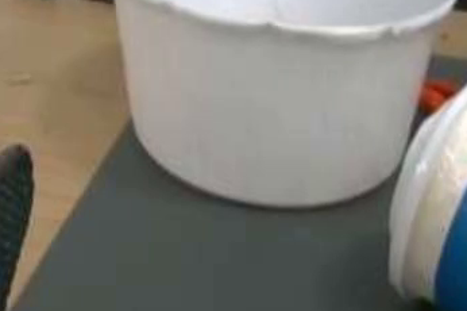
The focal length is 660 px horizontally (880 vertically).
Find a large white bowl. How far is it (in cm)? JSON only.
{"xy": [278, 34], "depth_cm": 32.7}
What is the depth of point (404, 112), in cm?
39.6
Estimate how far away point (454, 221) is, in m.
0.268
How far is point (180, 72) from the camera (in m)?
0.357
